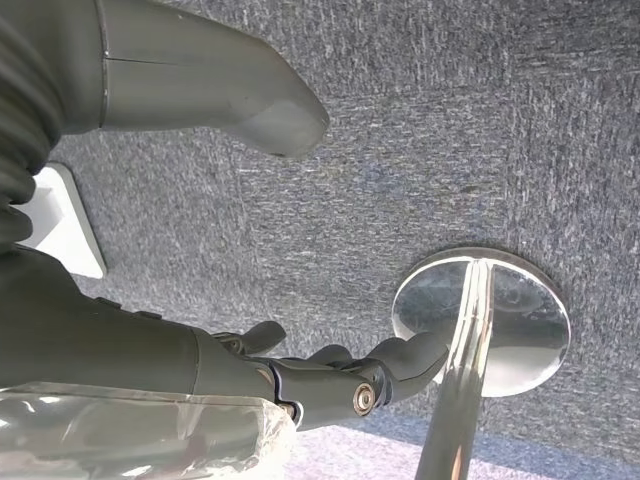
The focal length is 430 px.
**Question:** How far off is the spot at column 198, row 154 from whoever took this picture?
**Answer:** Approximately 87.0 cm.

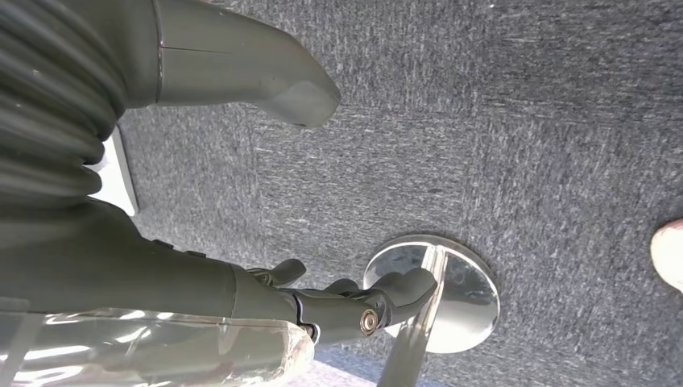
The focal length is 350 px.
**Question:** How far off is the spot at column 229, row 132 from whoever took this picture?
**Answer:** Approximately 85.6 cm.

